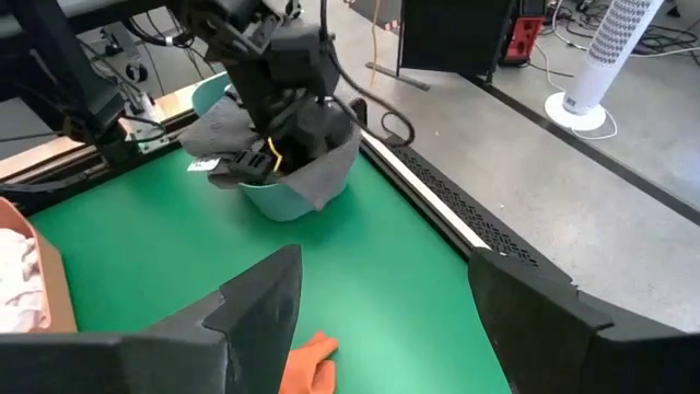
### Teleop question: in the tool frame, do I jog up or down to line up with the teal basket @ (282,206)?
down

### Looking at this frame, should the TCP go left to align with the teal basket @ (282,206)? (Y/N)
Y

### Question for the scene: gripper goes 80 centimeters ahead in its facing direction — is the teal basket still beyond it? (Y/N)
N

